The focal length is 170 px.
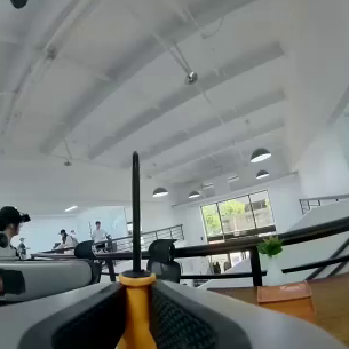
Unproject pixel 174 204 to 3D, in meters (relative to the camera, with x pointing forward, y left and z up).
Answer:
(7.371, -0.015, -1.261)

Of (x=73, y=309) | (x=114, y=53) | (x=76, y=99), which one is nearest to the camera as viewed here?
(x=73, y=309)

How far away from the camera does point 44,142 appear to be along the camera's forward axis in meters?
3.696

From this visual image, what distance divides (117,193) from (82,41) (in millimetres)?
4858

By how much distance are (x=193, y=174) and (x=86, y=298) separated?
7513 mm

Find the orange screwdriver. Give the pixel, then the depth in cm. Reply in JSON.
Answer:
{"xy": [137, 339], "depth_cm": 8.3}

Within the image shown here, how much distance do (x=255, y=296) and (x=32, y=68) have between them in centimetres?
329.0

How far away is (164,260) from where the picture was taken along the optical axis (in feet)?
3.821

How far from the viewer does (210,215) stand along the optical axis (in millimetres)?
7269

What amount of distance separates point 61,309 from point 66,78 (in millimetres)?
3421

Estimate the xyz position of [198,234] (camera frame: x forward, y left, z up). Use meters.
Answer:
(7.119, -1.068, -2.478)

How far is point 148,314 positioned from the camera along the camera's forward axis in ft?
0.296

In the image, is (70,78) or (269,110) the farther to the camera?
(269,110)

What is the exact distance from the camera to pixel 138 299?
92 mm

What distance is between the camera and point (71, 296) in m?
0.062

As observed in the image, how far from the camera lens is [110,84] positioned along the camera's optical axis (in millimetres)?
2919

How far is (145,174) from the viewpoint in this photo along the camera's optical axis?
264.69 inches

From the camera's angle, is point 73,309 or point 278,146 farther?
point 278,146
